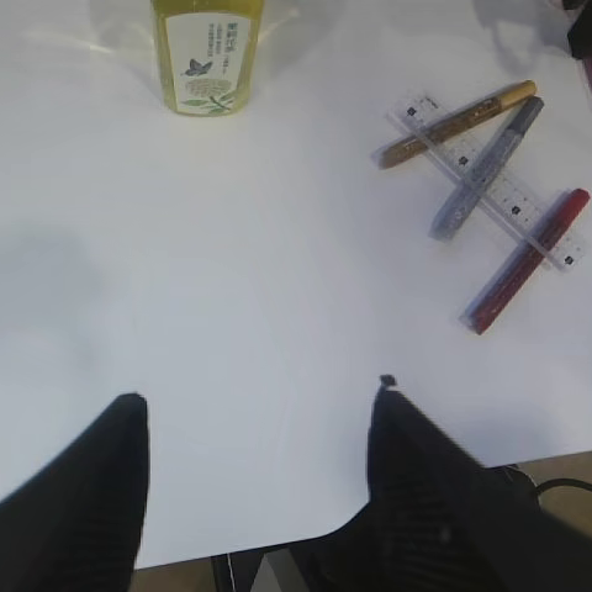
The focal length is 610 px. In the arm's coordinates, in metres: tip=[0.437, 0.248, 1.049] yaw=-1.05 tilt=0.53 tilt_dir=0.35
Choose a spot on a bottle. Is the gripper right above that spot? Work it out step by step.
Bottle: at (205, 37)
Where the gripper would land: (210, 390)
Offset right in the image ≈ -0.010 m
Offset up in the image ≈ 0.188 m
Image right, in the arm's axes = (cos(yaw), sin(yaw)) = (cos(-1.05), sin(-1.05)) = (0.498, -0.867)
Image up, in the arm's axes = (-sin(yaw), cos(yaw)) = (0.867, 0.498)
Move = offset right * image right + offset up * image up = -0.010 * (0.498, -0.867) + 0.188 * (0.867, 0.498) = (0.158, 0.102) m
New position = tip + move = (0.437, 0.248) + (0.158, 0.102) = (0.595, 0.350) m
Length of the move = sqrt(0.158^2 + 0.102^2) = 0.188 m
Lined up (within 0.02 m)? 0.188 >= 0.02, so no
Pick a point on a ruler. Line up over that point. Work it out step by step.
Ruler: at (509, 202)
Where the gripper would land: (210, 390)
Offset right in the image ≈ 0.213 m
Offset up in the image ≈ 0.135 m
Image right, in the arm's axes = (cos(yaw), sin(yaw)) = (cos(-1.05), sin(-1.05)) = (0.498, -0.867)
Image up, in the arm's axes = (-sin(yaw), cos(yaw)) = (0.867, 0.498)
Move = offset right * image right + offset up * image up = 0.213 * (0.498, -0.867) + 0.135 * (0.867, 0.498) = (0.223, -0.117) m
New position = tip + move = (0.437, 0.248) + (0.223, -0.117) = (0.660, 0.131) m
Length of the move = sqrt(0.223^2 + (-0.117)^2) = 0.252 m
Lined up to begin with (within 0.02 m)? 0.252 >= 0.02, so no
